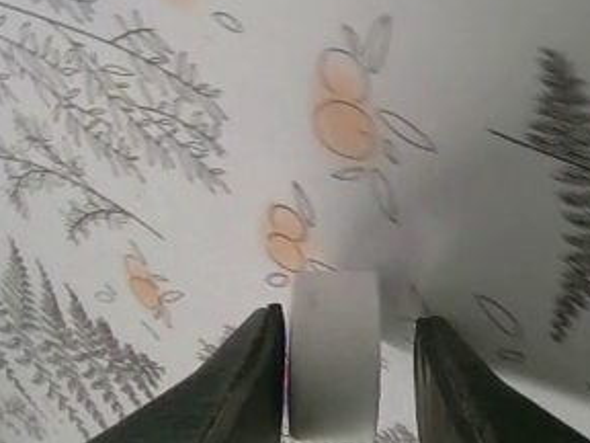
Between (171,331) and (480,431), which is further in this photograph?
(171,331)

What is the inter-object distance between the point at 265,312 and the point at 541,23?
68 mm

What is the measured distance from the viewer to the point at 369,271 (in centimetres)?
15.1

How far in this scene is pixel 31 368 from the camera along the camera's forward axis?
298mm

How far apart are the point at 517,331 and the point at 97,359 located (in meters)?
0.159

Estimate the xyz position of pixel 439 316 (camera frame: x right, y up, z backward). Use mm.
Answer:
(26, -17, -145)

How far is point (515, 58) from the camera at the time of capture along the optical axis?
109 millimetres

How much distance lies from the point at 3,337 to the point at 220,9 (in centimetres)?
19.9

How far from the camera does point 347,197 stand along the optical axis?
145mm

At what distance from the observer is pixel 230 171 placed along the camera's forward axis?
6.44 inches

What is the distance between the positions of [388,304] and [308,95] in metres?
0.043

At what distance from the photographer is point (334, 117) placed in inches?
5.41

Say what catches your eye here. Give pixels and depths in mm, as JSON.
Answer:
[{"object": "small white bottle cap", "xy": [334, 353], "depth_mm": 139}]

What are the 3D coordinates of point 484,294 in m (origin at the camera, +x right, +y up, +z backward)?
(0.032, -0.012, -0.135)

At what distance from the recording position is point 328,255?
15.7 centimetres

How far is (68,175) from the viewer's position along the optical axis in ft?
0.681

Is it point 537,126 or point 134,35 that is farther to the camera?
point 134,35

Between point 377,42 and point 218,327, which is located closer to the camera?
point 377,42
